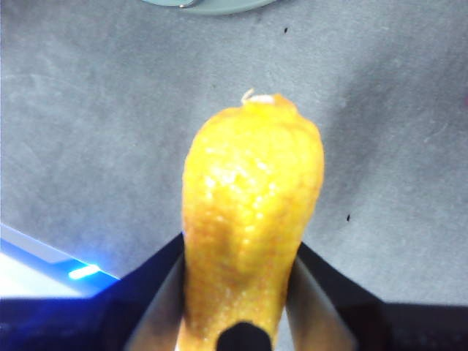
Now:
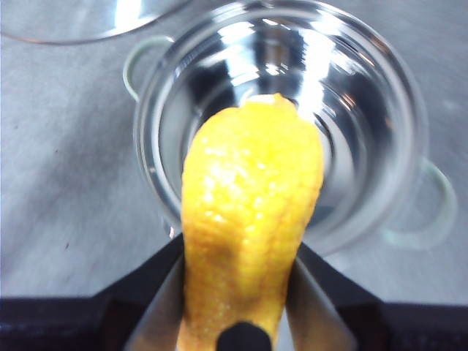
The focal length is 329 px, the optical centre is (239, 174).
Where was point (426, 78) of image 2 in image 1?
out of view
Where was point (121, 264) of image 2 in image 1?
[26, 47]
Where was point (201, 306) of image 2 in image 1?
moved
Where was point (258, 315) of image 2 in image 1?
moved
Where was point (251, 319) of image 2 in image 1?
moved
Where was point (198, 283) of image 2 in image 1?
moved
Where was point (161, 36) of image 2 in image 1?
out of view
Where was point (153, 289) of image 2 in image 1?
on the gripper
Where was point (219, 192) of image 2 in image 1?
moved
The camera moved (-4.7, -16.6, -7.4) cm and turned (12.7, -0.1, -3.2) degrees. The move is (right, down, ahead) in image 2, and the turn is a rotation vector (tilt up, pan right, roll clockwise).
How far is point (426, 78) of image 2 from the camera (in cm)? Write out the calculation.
Match in image 1: out of view, so can't triangulate
Estimated depth ≈ 41.3 cm
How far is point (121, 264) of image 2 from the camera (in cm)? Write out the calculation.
Match in image 1: (26, 47)
Lens distortion: small
With the camera's turn undone = (26, 47) rotated by (-12.7, 0.1, 3.2) degrees = (45, 115)
Shift in y = 115 − 264 = -149 px
Pixels from centre = 115 − 174 = -59 px
Depth = (focal length × move down − pixels from centre × move ahead) / shift = (329 × (-16.6) − (-59) × (-7.4)) / (-149) = (-5461.4 − 436.6) / (-149) = -5898 / (-149) = 39.6 cm
